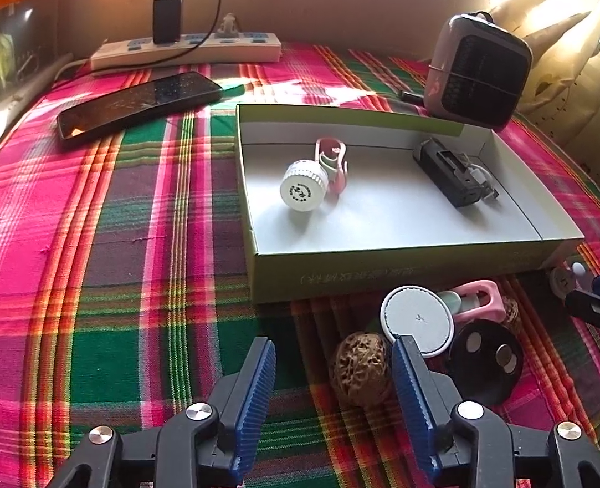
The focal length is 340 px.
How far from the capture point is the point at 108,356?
5.33 inches

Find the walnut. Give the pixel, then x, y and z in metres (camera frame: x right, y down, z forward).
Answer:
(362, 369), at (0.023, 0.047, 0.122)

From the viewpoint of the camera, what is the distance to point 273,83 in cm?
35.2

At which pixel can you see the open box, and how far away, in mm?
(410, 264), 162 mm

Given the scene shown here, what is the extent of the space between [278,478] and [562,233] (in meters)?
0.260

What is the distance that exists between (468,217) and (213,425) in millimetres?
230

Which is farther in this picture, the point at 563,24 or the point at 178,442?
the point at 563,24

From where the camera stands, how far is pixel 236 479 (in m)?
0.064

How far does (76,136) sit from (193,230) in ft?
0.508

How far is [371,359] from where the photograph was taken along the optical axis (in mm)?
123

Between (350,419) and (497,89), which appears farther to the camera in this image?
(497,89)

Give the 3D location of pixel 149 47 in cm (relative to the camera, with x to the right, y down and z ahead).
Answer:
(-20.1, -25.4, 36.0)

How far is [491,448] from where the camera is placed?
56 millimetres

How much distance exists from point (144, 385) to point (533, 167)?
1.426ft

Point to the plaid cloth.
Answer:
(110, 325)

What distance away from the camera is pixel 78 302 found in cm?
15.0

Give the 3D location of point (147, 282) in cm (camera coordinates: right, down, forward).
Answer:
(-8.0, 1.9, 16.5)

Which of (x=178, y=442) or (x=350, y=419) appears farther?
(x=350, y=419)

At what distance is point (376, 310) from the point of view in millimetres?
172

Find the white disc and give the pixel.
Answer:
[419,319]

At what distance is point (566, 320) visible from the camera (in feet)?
0.601
